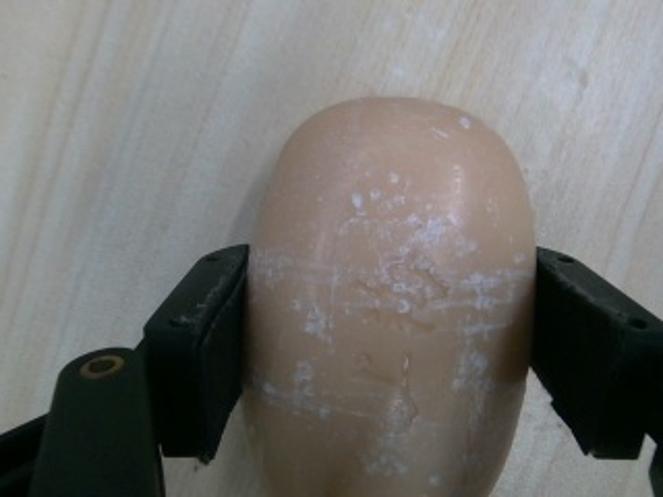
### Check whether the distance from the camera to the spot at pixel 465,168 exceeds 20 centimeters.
no

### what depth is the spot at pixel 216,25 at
11.1 centimeters

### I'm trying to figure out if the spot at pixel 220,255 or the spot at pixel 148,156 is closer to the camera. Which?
the spot at pixel 220,255

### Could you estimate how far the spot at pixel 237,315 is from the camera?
8.2 centimeters

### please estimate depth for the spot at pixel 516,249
7.8 centimeters

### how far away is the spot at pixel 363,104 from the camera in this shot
8.2 centimeters

